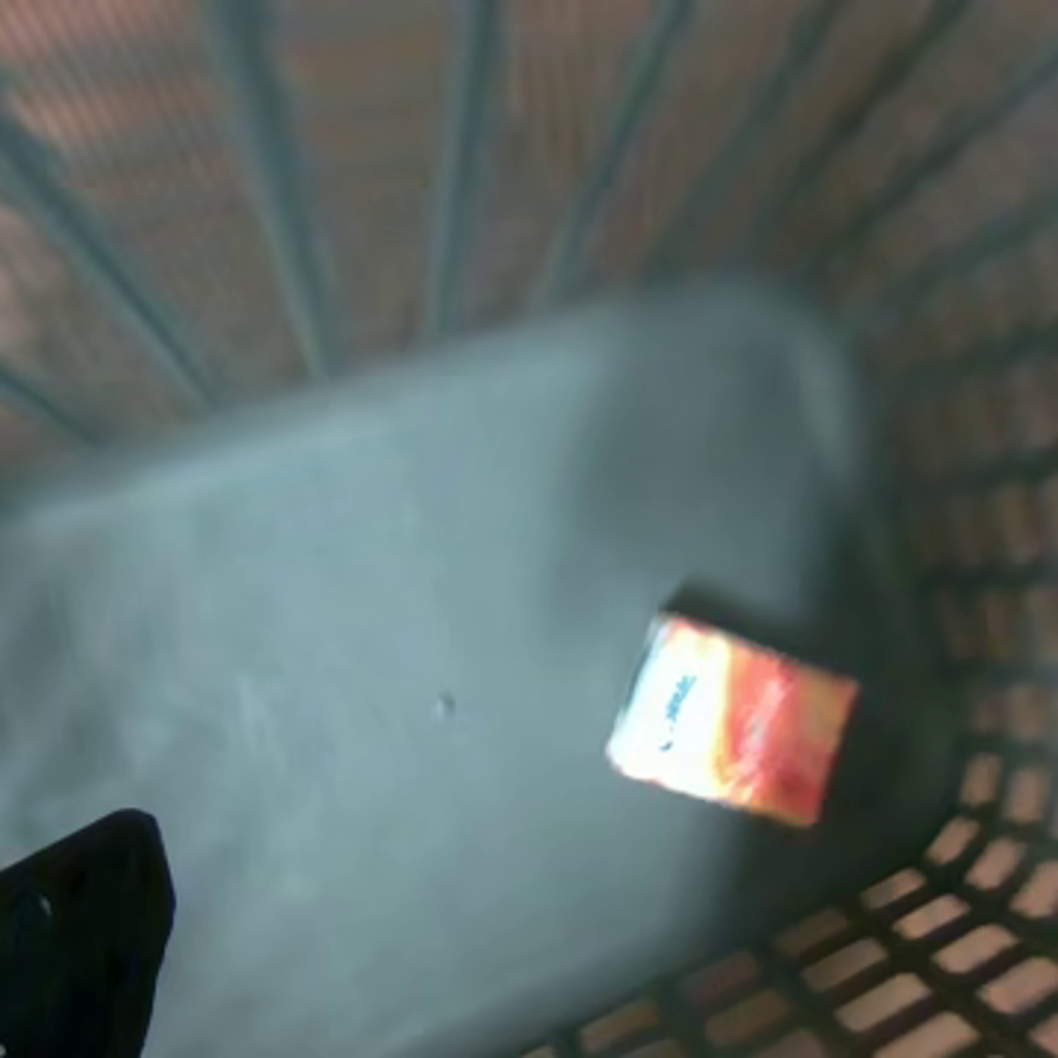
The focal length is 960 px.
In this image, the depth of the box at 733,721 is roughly 32.0 centimeters.
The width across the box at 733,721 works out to 5.2 centimeters.
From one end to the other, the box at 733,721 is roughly 7.3 centimeters.
